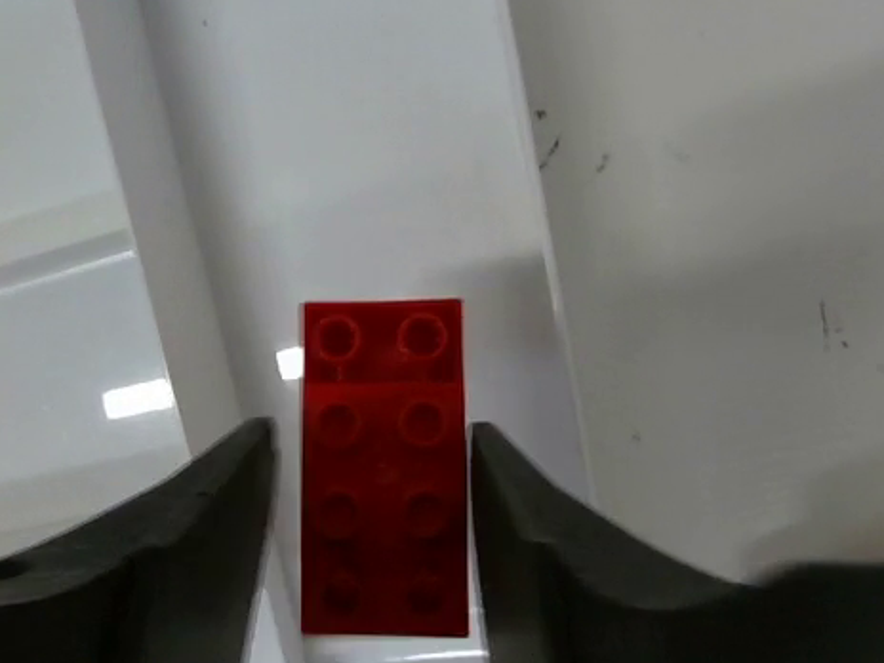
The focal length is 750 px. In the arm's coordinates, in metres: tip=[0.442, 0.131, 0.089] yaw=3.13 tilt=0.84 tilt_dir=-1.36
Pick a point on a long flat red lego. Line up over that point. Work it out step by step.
Long flat red lego: pixel (381, 387)
Going straight down, the gripper lands at: (368, 439)
Error right in the image ≈ 0.007 m
Error up in the image ≈ 0.012 m
Image right, in the arm's axes = (cos(yaw), sin(yaw)) = (cos(3.13), sin(3.13)) = (-1.000, 0.012)
Image up, in the arm's axes = (-sin(yaw), cos(yaw)) = (-0.012, -1.000)
Move = error right × image right + error up × image up = 0.007 × (-1.000, 0.012) + 0.012 × (-0.012, -1.000) = (-0.007, -0.012) m
Goal = tip + move = (0.442, 0.131) + (-0.007, -0.012) = (0.435, 0.119) m
Distance to move = √((-0.007)² + (-0.012)²) = 0.014 m
Lined up to begin with (within 0.02 m)? 0.014 < 0.02, so yes
